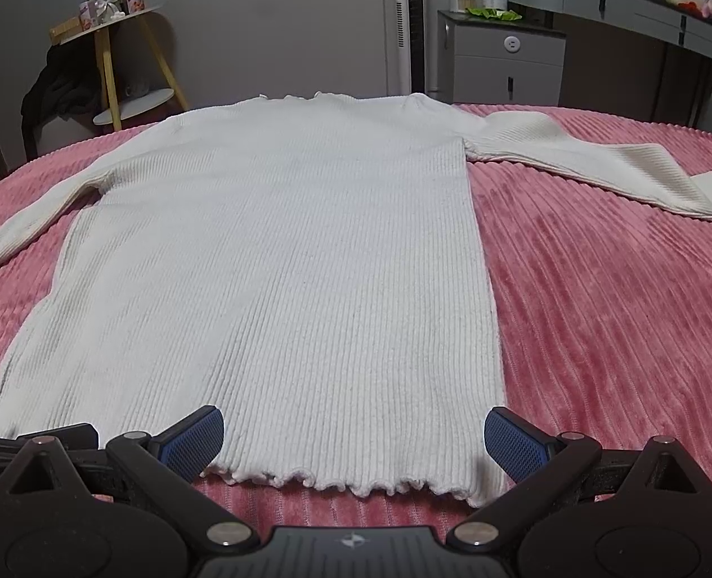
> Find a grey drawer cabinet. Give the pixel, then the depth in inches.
(507,59), 47.1 in
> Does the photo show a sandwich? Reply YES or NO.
NO
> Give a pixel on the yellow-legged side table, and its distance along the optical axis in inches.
(110,73), 50.0 in
